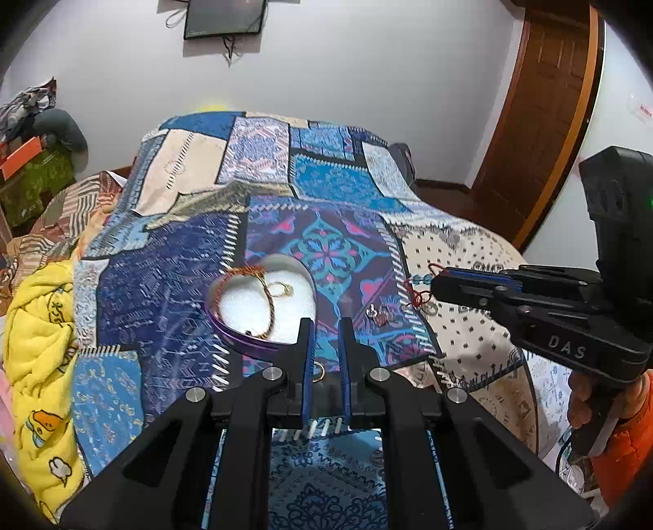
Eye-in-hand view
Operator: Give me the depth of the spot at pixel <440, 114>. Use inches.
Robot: Maybe 57.1 inches.
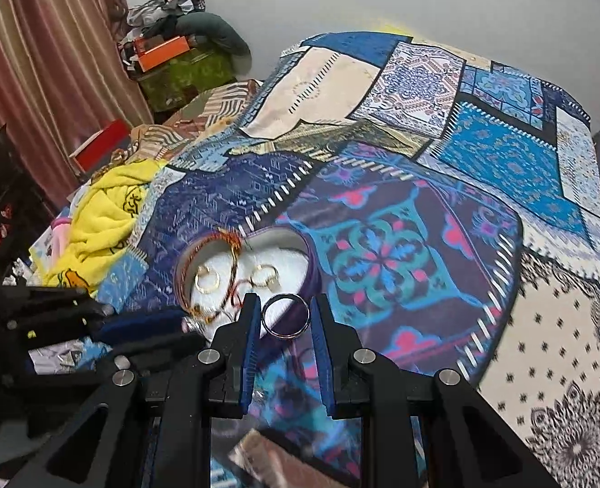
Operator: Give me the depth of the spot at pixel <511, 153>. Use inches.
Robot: Maybe 13.8 inches.
